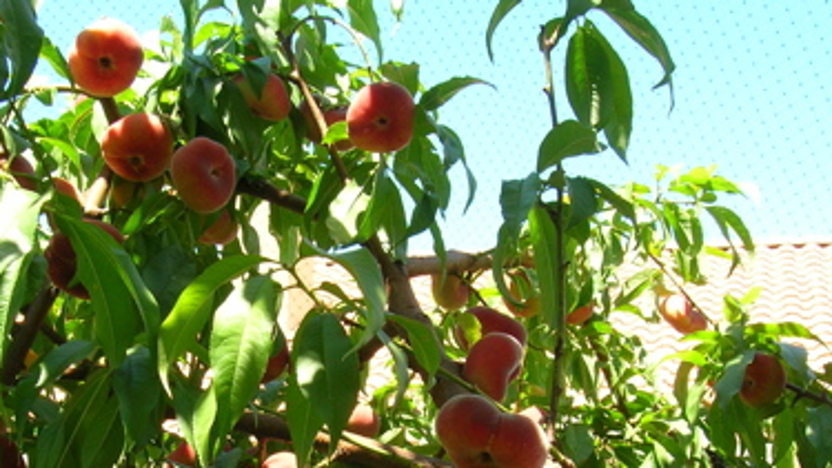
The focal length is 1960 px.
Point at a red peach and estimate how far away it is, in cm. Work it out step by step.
Position in the image: (491, 440)
Opposite edges: (438, 415), (542, 466)
Size in pixels = √((542 − 438)² + (466 − 415)²) = 116 px
True size ≈ 7.6 cm
Distance = focal length × true size / size in pixels = 1960 × 7.6 / 116 = 128.4 cm
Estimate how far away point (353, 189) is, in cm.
142.9
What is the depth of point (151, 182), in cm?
146.0
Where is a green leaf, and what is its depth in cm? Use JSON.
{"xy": [1, 267], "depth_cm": 108.8}
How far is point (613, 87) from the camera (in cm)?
125.6
